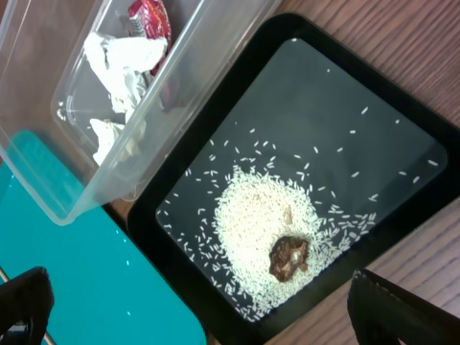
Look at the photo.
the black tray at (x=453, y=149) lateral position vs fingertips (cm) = 19.0 right
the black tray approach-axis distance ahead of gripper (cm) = 14.5
